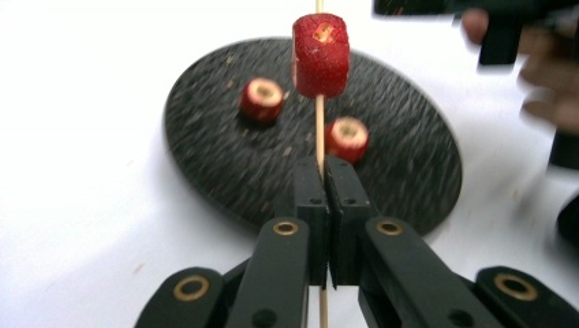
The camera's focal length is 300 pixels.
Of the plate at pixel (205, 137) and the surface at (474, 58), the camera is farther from the surface at (474, 58).
